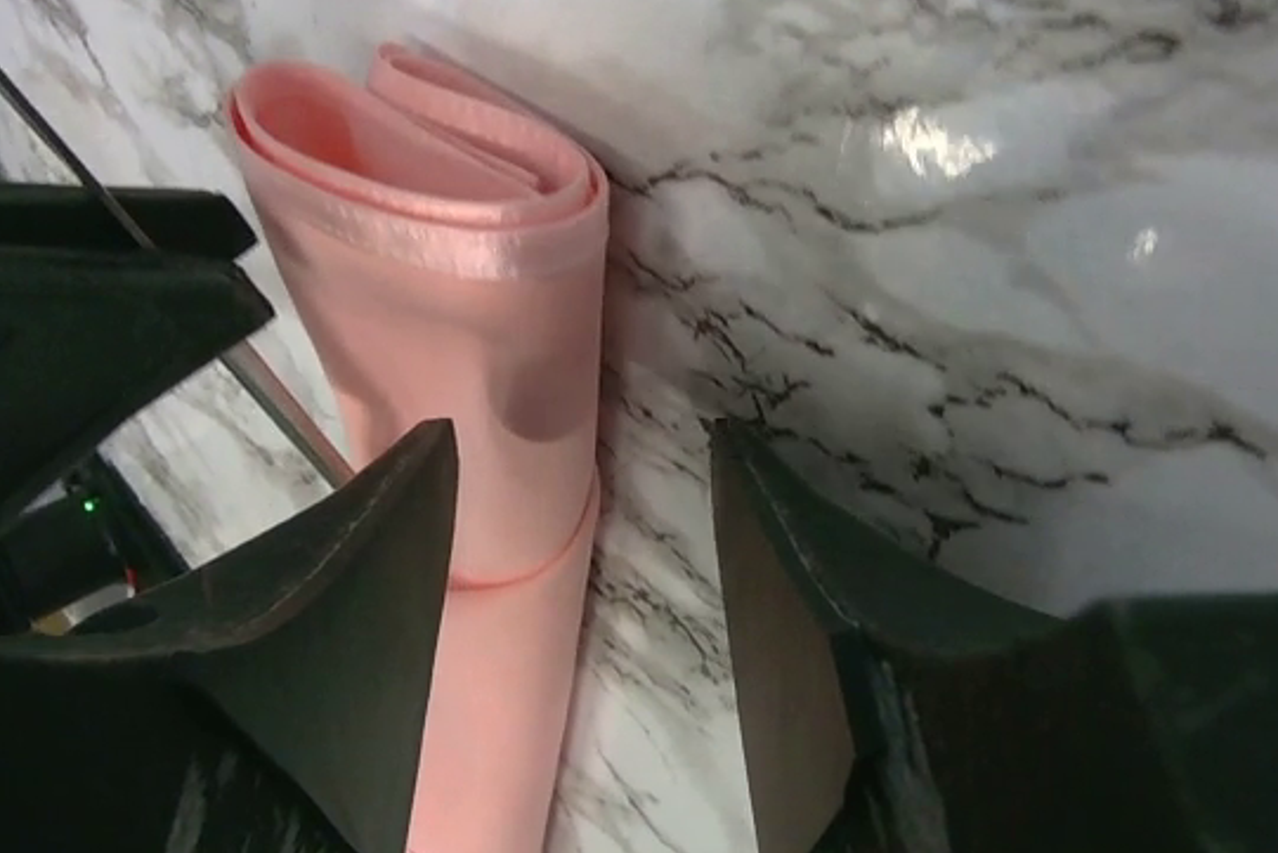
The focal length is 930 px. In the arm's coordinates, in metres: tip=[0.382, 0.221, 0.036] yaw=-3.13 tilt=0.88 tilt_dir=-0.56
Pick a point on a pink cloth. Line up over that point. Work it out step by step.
Pink cloth: pixel (433, 220)
Spot straight below the gripper: (662, 399)
Gap right in the picture ≈ -0.017 m
Gap up in the picture ≈ 0.036 m
Picture right, in the arm's axes = (cos(yaw), sin(yaw)) = (cos(-3.13), sin(-3.13)) = (-1.000, -0.012)
Picture up, in the arm's axes = (-sin(yaw), cos(yaw)) = (0.012, -1.000)
Move = gap right × picture right + gap up × picture up = -0.017 × (-1.000, -0.012) + 0.036 × (0.012, -1.000) = (0.017, -0.036) m
New position = tip + move = (0.382, 0.221) + (0.017, -0.036) = (0.399, 0.185) m
Length of the move = √(0.017² + (-0.036)²) = 0.040 m
Lined up before moving (within 0.02 m)? 0.040 ≥ 0.02, so no
